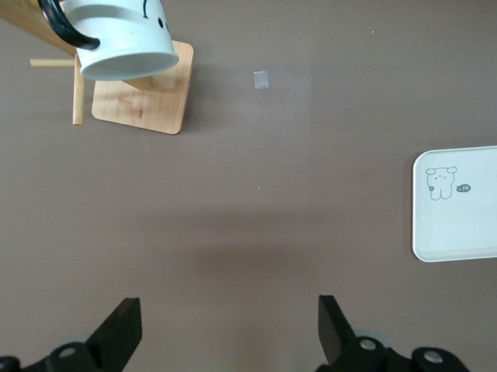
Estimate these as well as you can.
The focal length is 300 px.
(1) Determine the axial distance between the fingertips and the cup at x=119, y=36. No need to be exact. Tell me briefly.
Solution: 109 mm forward.
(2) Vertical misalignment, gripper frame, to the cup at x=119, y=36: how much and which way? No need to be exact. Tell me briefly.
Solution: A correction of 185 mm up.
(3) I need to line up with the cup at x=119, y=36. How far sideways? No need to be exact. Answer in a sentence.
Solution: It's 103 mm left.
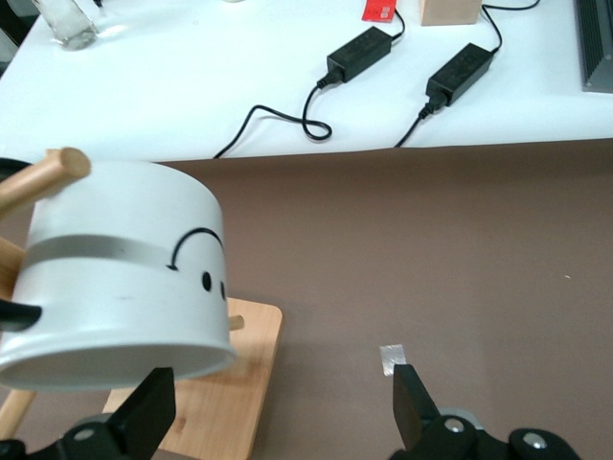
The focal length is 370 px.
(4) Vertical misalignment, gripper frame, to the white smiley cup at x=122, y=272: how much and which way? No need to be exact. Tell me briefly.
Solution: A correction of 50 mm up.
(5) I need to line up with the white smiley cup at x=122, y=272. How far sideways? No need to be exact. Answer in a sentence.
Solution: It's 60 mm left.
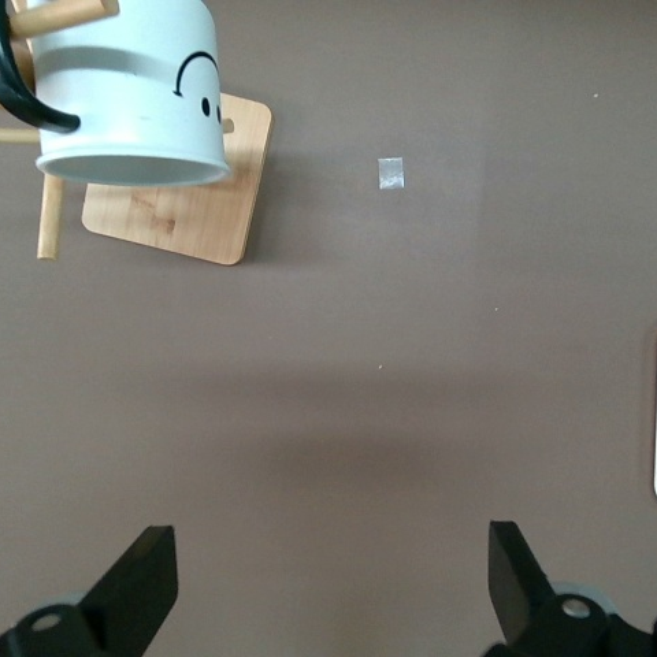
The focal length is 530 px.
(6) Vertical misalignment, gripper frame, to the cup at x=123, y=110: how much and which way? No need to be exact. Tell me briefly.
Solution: A correction of 158 mm up.
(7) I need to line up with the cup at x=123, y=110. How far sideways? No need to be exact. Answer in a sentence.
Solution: It's 103 mm left.
